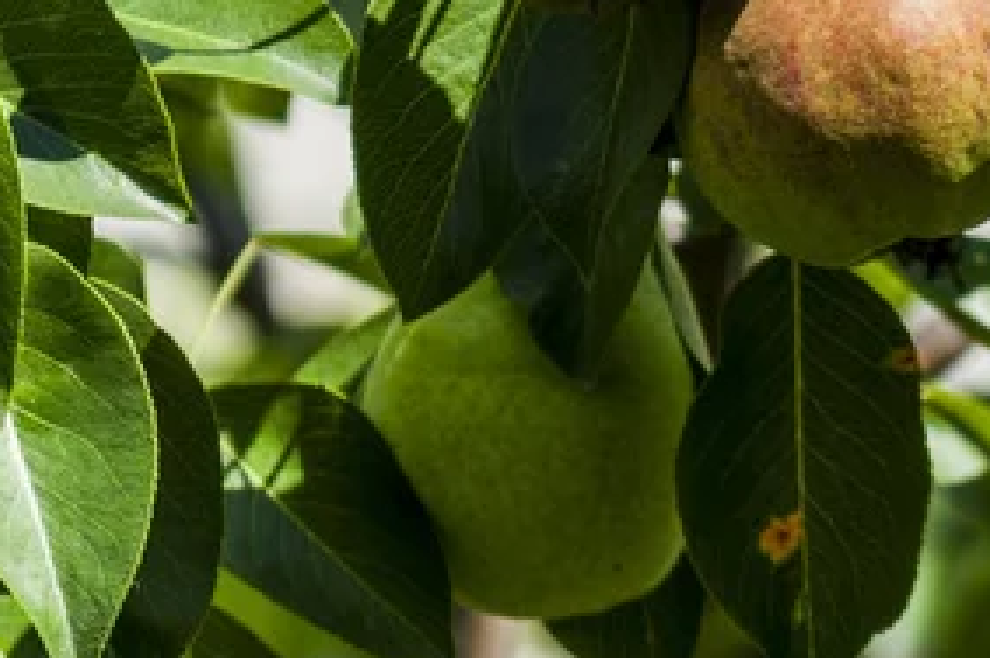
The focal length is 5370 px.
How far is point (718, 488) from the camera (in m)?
1.007
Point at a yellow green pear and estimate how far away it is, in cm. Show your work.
Pixel: (536, 453)
Edges: (421, 320), (652, 586)
Size in the image = sqrt((652 - 421)**2 + (586 - 320)**2) = 352 px
True size ~ 6.9 cm
Depth = focal length * true size / size in the image = 5370 * 6.9 / 352 = 105.3 cm
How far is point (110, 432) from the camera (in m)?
0.891
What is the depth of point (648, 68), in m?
0.940
